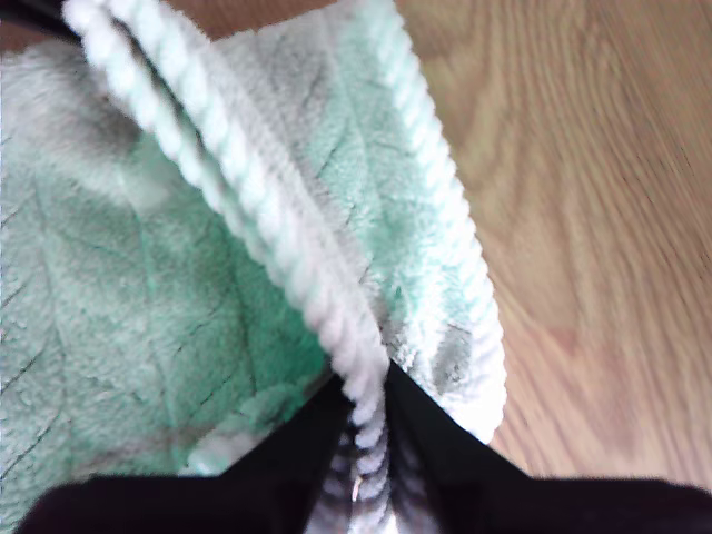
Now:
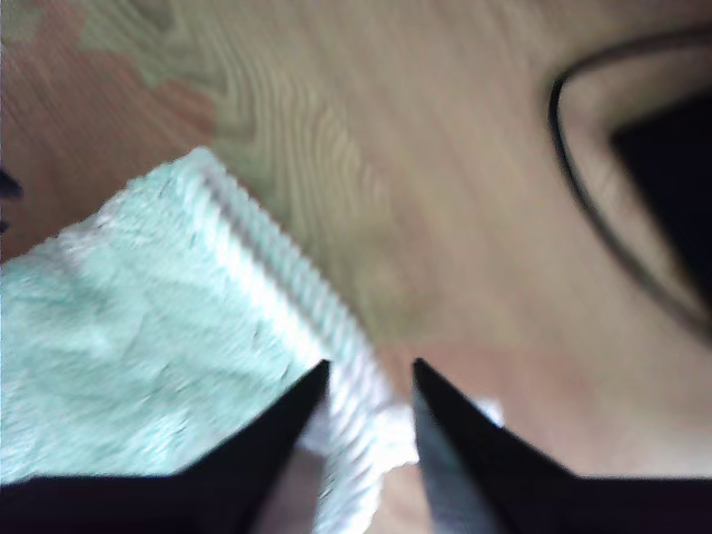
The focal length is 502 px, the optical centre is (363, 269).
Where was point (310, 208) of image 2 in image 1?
[512, 71]
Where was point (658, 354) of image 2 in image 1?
out of view
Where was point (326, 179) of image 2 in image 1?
[536, 36]
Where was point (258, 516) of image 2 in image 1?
on the gripper
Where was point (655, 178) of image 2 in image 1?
out of view
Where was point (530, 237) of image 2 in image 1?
out of view
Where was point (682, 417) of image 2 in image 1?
out of view
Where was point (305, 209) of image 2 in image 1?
[505, 71]
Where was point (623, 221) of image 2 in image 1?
out of view
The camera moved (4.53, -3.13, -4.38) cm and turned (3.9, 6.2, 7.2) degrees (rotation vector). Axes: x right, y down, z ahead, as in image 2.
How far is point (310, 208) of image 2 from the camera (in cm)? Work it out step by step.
In image 1: (512, 71)
Lens distortion: small
With the camera's turn undone = (512, 71) rotated by (-3.9, -6.2, -7.2) degrees = (429, 101)
Shift in x = 429 - 310 = 119 px
Pixels from centre = 429 - 363 = 66 px
Depth = (focal length · move right - pixels from centre · move ahead) / shift = (502 · 4.53 - 66 · (-4.38)) / 119 = (2274.06 - (-289.08)) / 119 = 2563.14 / 119 = 21.5 cm
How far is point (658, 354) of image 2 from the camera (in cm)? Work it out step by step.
In image 1: out of view, so can't triangulate
Depth ≈ 23.0 cm
